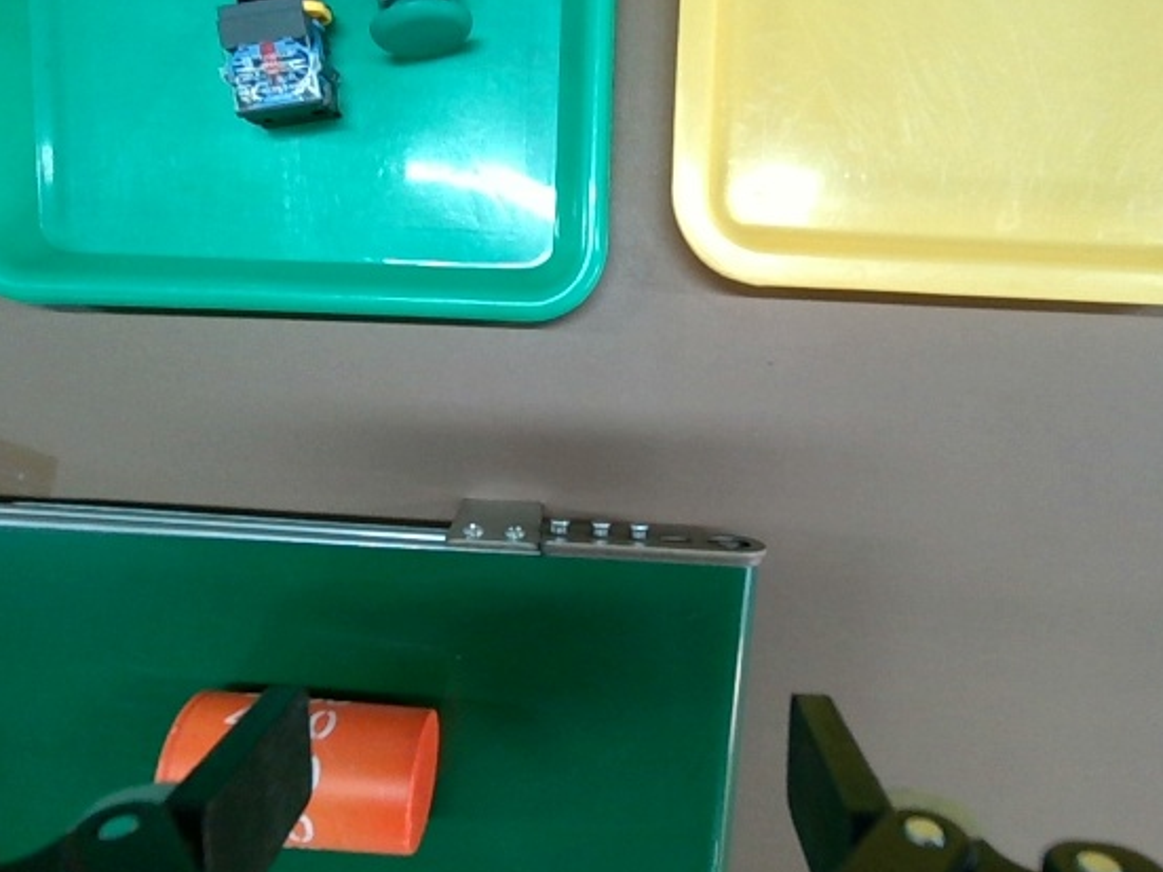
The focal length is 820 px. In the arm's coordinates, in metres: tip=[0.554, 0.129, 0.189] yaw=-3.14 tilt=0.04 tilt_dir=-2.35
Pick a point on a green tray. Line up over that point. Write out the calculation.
Green tray: at (110, 186)
Spot straight below the gripper: (567, 555)
Gap right in the picture ≈ -0.187 m
Gap up in the picture ≈ 0.141 m
Picture right, in the arm's axes = (cos(yaw), sin(yaw)) = (cos(-3.14), sin(-3.14)) = (-1.000, -0.002)
Picture up, in the arm's axes = (-sin(yaw), cos(yaw)) = (0.002, -1.000)
Move = gap right × picture right + gap up × picture up = -0.187 × (-1.000, -0.002) + 0.141 × (0.002, -1.000) = (0.187, -0.141) m
Target = tip + move = (0.554, 0.129) + (0.187, -0.141) = (0.741, -0.012) m
Length of the move = √(0.187² + (-0.141)²) = 0.234 m
Lined up to begin with (within 0.02 m)? 0.234 ≥ 0.02, so no
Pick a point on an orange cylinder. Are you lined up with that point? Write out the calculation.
Orange cylinder: at (374, 752)
Spot straight below the gripper: (567, 555)
Gap right in the picture ≈ -0.065 m
Gap up in the picture ≈ -0.062 m
Picture right, in the arm's axes = (cos(yaw), sin(yaw)) = (cos(-3.14), sin(-3.14)) = (-1.000, -0.002)
Picture up, in the arm's axes = (-sin(yaw), cos(yaw)) = (0.002, -1.000)
Move = gap right × picture right + gap up × picture up = -0.065 × (-1.000, -0.002) + (-0.062) × (0.002, -1.000) = (0.065, 0.062) m
Target = tip + move = (0.554, 0.129) + (0.065, 0.062) = (0.619, 0.191) m
Length of the move = √(0.065² + 0.062²) = 0.090 m
Lined up (within 0.02 m)? 0.090 ≥ 0.02, so no
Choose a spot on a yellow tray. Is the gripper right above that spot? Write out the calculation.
Yellow tray: at (988, 102)
Spot straight below the gripper: (567, 555)
Gap right in the picture ≈ 0.177 m
Gap up in the picture ≈ 0.175 m
Picture right, in the arm's axes = (cos(yaw), sin(yaw)) = (cos(-3.14), sin(-3.14)) = (-1.000, -0.002)
Picture up, in the arm's axes = (-sin(yaw), cos(yaw)) = (0.002, -1.000)
Move = gap right × picture right + gap up × picture up = 0.177 × (-1.000, -0.002) + 0.175 × (0.002, -1.000) = (-0.177, -0.175) m
Target = tip + move = (0.554, 0.129) + (-0.177, -0.175) = (0.377, -0.046) m
Length of the move = √((-0.177)² + (-0.175)²) = 0.249 m
Lined up (within 0.02 m)? 0.249 ≥ 0.02, so no
